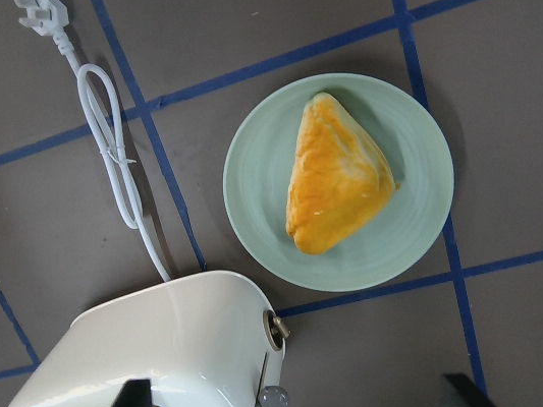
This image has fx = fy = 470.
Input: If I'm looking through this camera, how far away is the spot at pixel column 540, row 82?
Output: 0.390 meters.
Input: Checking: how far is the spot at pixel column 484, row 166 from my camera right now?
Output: 0.417 meters.
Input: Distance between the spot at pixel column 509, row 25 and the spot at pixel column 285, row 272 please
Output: 0.280 meters.
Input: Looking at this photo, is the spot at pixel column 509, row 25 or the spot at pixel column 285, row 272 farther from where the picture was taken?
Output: The spot at pixel column 285, row 272.
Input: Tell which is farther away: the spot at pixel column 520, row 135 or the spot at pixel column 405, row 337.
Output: The spot at pixel column 405, row 337.
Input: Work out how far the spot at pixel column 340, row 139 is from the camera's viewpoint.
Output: 0.383 meters.
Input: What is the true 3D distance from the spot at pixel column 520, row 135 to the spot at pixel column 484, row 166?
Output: 0.037 meters.
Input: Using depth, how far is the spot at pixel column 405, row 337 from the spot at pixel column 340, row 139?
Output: 0.231 meters.
